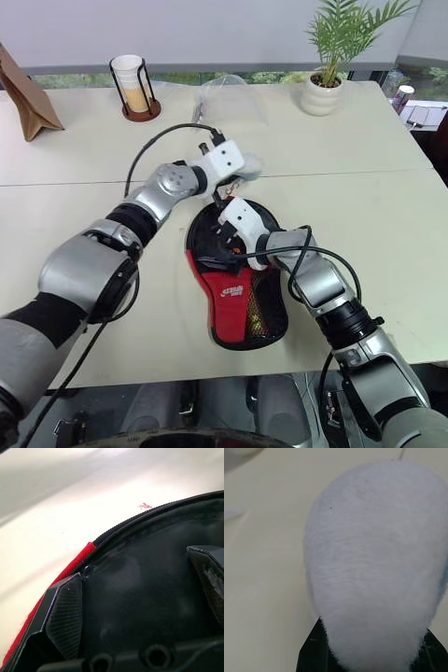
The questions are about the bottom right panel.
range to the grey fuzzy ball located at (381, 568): 5.7 cm.
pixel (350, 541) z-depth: 6.3 cm.
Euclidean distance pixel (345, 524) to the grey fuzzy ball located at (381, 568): 1.6 cm.
